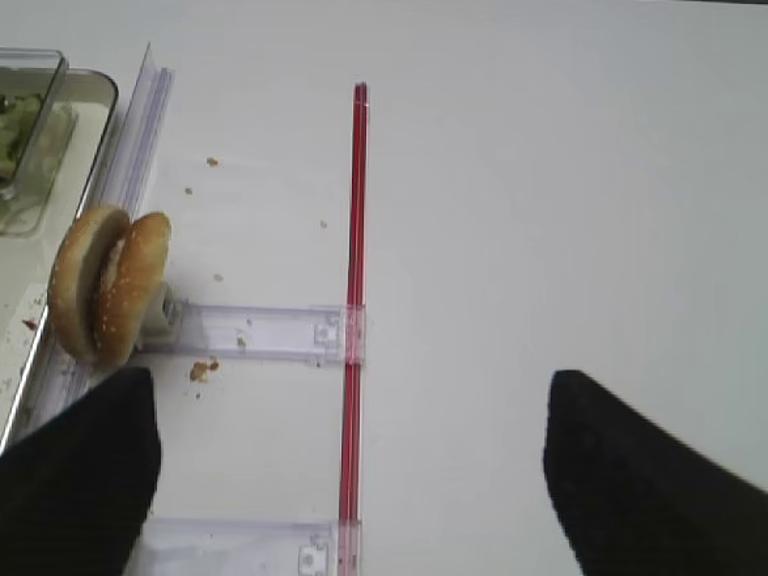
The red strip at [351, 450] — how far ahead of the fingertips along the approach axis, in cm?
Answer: 19.7
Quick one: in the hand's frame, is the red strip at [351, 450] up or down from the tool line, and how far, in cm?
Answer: 17.2 down
